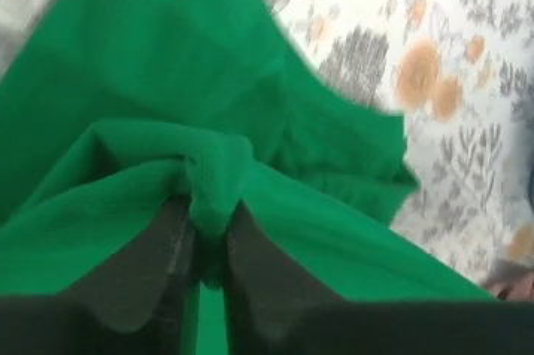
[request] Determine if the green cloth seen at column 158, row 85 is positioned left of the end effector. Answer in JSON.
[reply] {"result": true}
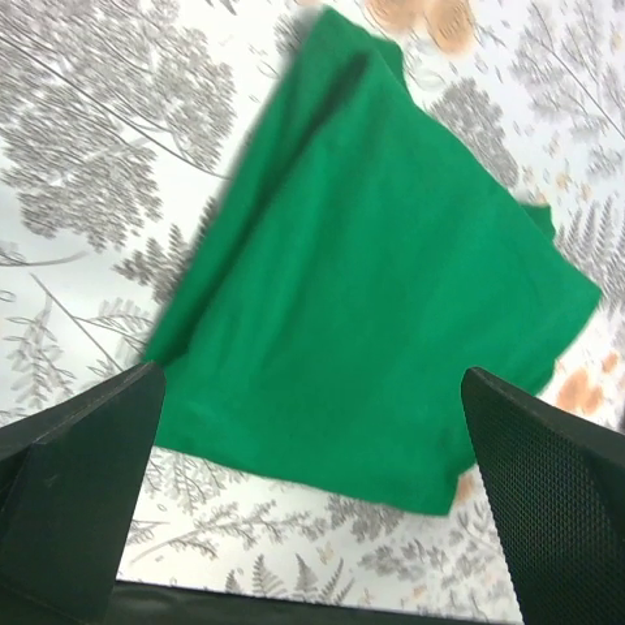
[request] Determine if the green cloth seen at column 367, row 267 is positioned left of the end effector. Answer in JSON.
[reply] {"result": false}
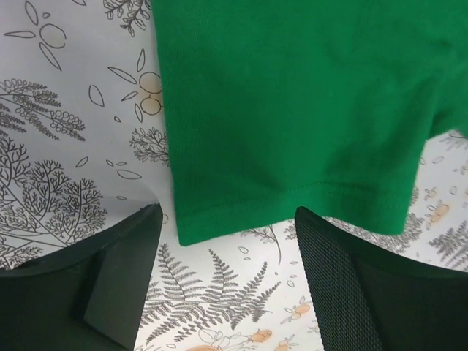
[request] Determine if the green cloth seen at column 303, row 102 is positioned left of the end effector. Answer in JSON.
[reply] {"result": false}
